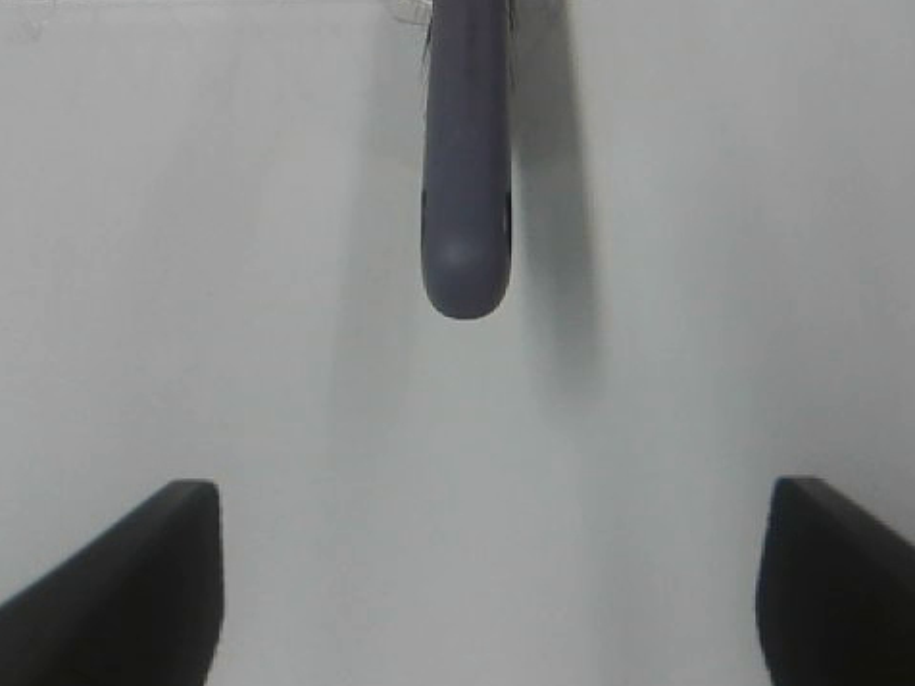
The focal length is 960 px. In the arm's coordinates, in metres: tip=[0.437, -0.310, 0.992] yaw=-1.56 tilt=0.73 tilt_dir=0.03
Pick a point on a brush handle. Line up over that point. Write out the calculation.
Brush handle: pixel (466, 100)
Where the gripper would land: (481, 629)
Error right in the image ~ -0.005 m
Error up in the image ~ 0.150 m
Image right, in the arm's axes = (cos(yaw), sin(yaw)) = (cos(-1.56), sin(-1.56)) = (0.011, -1.000)
Image up, in the arm's axes = (-sin(yaw), cos(yaw)) = (1.000, 0.011)
Move = error right * image right + error up * image up = -0.005 * (0.011, -1.000) + 0.150 * (1.000, 0.011) = (0.150, 0.007) m
Goal = tip + move = (0.437, -0.310) + (0.150, 0.007) = (0.587, -0.303) m
Distance to move = sqrt(0.150**2 + 0.007**2) = 0.150 m
Lined up already (within 0.02 m)? 0.150 >= 0.02, so no
